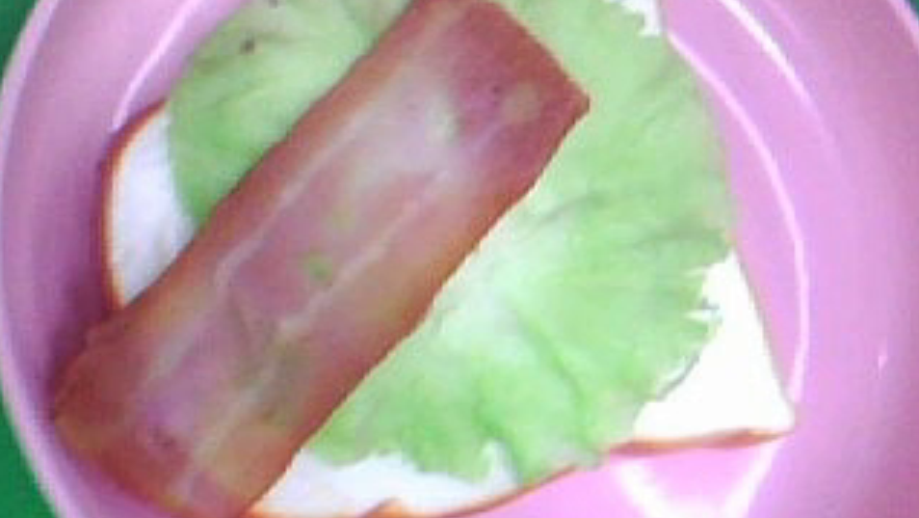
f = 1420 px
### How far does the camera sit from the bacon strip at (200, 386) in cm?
The bacon strip at (200, 386) sits about 27.4cm away.

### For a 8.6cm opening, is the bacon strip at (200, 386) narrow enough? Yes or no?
Yes.

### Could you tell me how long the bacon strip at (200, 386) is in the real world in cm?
Roughly 12.1cm at its longest.

